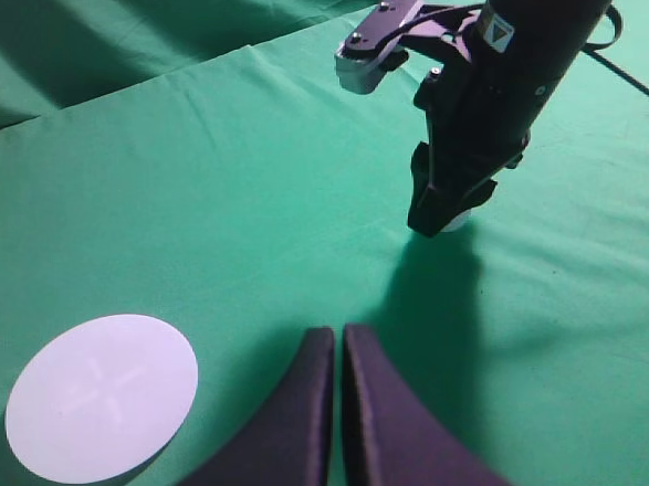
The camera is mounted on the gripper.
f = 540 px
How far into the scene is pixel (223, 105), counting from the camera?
About 0.606 metres.
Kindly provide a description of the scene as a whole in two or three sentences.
A green cloth covers the surface, with a round, pale plate resting on it at the lower left. At the upper right, a black mechanical gripper reaches down to a small, pale object, casting a shadow on the cloth. Two dark, pointed fingers extend into view from the bottom edge.
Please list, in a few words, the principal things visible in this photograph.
Plate, black robotic gripper, small pale object, green cloth, dark gripper fingers.
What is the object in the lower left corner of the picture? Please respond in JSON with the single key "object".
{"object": "round white plate"}
